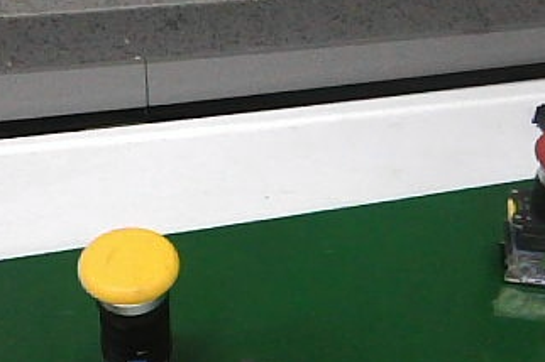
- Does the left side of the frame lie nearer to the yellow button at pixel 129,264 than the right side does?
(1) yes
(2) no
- (1) yes
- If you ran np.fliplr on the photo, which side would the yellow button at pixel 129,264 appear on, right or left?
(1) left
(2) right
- (2) right
